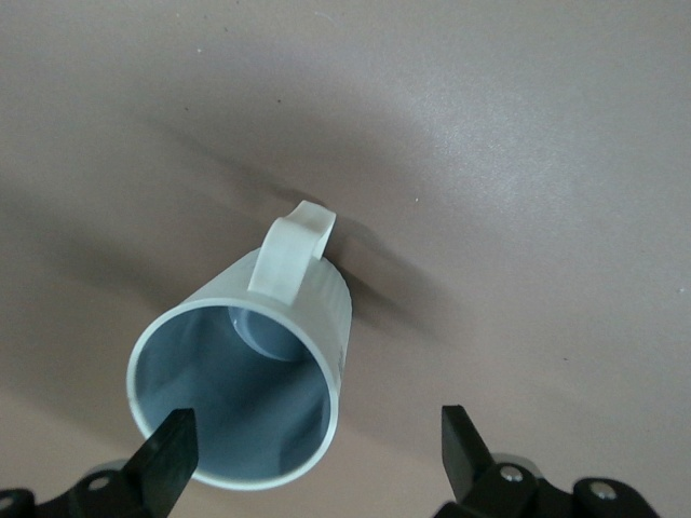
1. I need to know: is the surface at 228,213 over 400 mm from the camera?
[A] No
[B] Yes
[A] No
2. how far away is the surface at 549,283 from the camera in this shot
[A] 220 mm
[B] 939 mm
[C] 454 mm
[A] 220 mm
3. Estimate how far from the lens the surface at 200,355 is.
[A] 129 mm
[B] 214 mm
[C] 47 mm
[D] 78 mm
[B] 214 mm
